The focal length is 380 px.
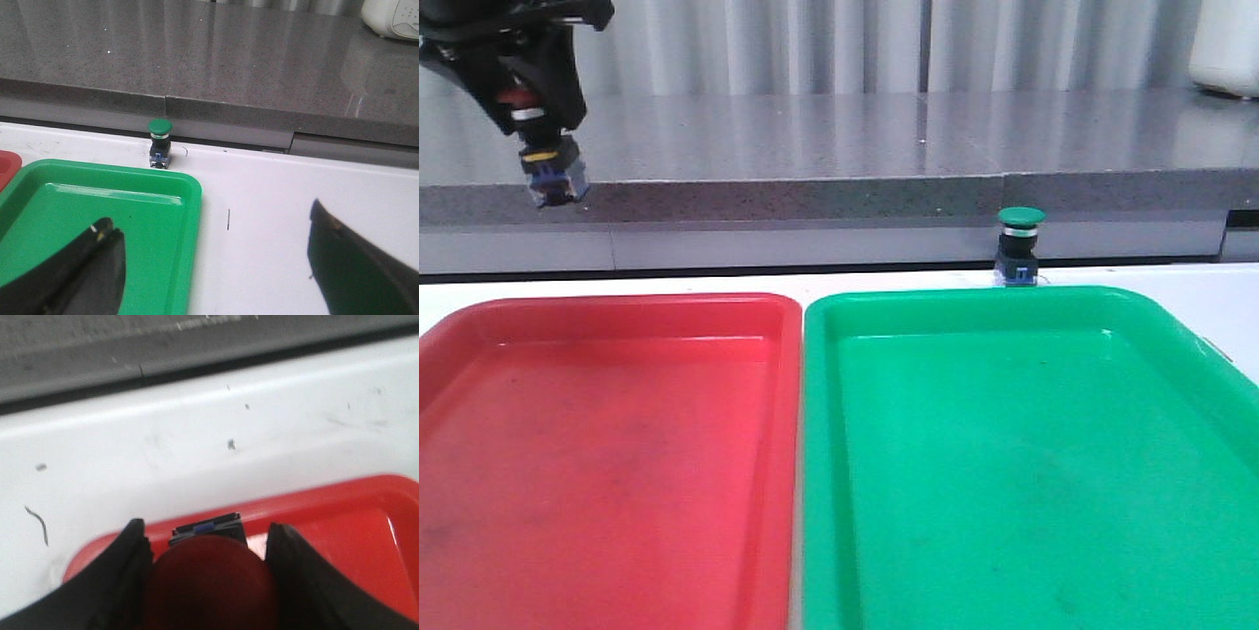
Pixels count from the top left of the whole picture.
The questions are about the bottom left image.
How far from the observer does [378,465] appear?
301 millimetres

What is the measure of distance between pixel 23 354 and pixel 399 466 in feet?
0.91

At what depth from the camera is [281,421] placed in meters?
0.31

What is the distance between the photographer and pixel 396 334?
1.071 feet

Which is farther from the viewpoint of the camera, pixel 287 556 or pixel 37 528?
pixel 37 528

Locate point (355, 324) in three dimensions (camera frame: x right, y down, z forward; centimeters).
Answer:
(10.8, -10.9, 27.9)

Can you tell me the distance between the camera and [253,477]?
29.6 cm

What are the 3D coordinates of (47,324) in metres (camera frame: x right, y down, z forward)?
(-0.093, -0.085, 0.218)

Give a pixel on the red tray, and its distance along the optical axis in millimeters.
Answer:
(367, 519), 290 millimeters

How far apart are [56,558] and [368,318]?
11.26 inches

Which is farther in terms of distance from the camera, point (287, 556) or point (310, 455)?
point (310, 455)

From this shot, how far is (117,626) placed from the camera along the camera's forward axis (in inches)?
3.17

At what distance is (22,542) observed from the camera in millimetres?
284

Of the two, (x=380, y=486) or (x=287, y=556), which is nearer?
(x=287, y=556)

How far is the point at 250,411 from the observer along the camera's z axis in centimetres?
30.8

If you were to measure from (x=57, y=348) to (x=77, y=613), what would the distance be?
189 mm

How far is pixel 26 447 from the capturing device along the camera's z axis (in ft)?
0.98

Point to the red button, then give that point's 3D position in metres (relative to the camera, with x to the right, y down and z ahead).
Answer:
(210, 600), at (0.000, 0.033, 0.098)

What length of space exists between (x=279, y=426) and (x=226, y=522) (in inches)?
5.86
